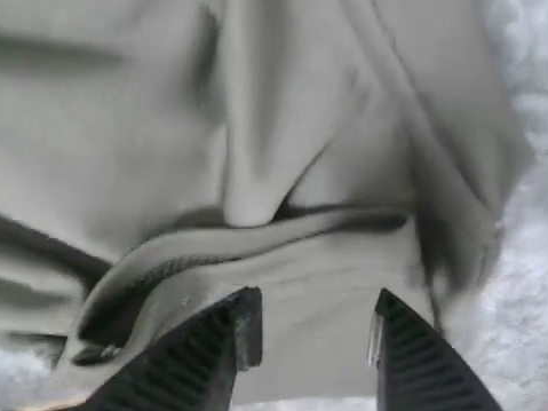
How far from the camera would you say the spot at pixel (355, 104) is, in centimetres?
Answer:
The depth is 13 cm.
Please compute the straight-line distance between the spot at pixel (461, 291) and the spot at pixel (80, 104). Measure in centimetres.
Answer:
Around 11 cm, point to point.
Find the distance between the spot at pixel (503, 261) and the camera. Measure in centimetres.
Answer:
Close to 15 cm.
